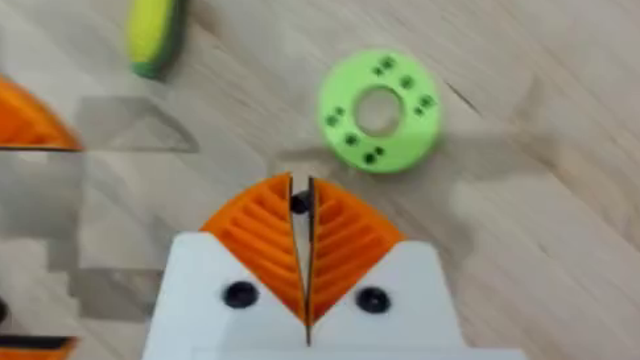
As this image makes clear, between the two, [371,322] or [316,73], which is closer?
[371,322]

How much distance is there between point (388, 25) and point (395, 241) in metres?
0.250

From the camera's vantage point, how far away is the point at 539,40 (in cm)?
36.4

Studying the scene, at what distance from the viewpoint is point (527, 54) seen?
0.365 m

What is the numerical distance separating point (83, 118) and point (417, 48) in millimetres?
273

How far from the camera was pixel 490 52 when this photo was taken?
366 mm

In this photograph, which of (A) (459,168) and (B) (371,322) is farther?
(A) (459,168)

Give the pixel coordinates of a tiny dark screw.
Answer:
[298, 205]

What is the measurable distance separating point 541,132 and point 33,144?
0.335 metres

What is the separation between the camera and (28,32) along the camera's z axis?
38.3 centimetres

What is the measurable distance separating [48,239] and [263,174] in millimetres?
190

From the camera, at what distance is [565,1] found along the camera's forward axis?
1.185ft

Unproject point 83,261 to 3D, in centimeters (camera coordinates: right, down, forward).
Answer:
(-19.6, 6.8, 39.5)

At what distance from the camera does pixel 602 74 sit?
0.364 metres

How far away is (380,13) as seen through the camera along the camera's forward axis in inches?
14.51

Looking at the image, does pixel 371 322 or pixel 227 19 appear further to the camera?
pixel 227 19

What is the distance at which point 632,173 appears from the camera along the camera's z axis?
36.8 centimetres

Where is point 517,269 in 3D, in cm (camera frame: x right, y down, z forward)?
(15.0, 6.8, 37.6)
